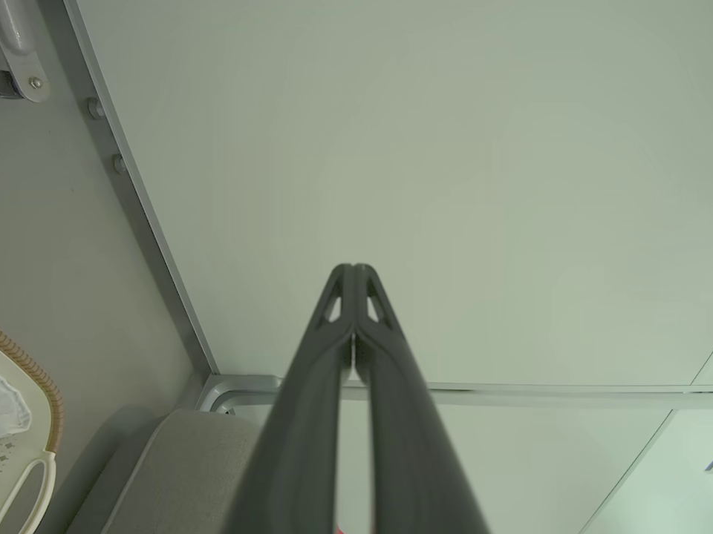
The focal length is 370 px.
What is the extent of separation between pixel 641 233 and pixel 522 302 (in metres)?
0.210

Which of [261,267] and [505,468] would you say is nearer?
[261,267]

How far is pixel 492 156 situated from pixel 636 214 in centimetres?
23.9

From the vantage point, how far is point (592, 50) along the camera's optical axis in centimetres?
43.4

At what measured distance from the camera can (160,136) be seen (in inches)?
22.11

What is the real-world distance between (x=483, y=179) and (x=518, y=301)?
249mm

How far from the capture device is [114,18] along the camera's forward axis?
18.52 inches

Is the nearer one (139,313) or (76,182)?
(76,182)

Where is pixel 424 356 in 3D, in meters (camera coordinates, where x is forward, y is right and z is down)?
(0.774, 0.144, 0.188)

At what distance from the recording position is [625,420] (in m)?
0.824

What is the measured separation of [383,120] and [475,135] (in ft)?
0.435

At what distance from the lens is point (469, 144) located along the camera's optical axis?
52.2cm

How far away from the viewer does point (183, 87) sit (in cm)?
51.8

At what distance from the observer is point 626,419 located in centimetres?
82.1

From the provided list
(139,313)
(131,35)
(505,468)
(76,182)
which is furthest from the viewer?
(505,468)

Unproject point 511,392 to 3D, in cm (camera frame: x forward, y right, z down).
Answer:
(81.7, 34.3, 27.8)

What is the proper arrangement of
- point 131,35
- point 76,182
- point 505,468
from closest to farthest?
point 131,35 < point 76,182 < point 505,468

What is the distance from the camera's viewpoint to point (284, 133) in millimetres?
549

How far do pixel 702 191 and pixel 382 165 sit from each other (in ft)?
1.518

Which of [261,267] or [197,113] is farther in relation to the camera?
[261,267]

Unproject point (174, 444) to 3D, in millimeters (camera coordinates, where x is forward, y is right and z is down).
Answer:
(624, -317, 312)

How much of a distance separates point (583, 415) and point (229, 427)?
29.94 inches

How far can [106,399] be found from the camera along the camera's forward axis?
0.629 meters
